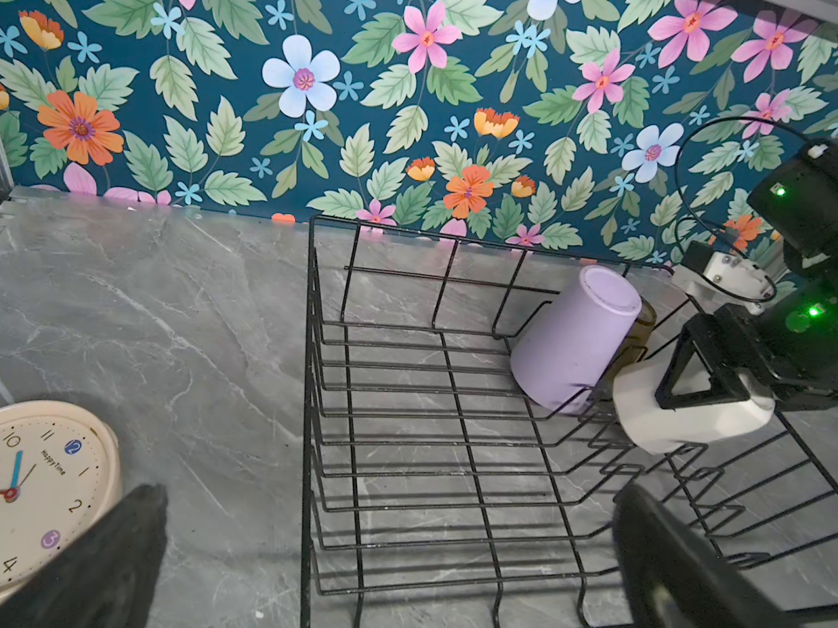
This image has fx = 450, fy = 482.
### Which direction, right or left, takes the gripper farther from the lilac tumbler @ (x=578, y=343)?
left

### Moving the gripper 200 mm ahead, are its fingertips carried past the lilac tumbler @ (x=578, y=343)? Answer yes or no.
no

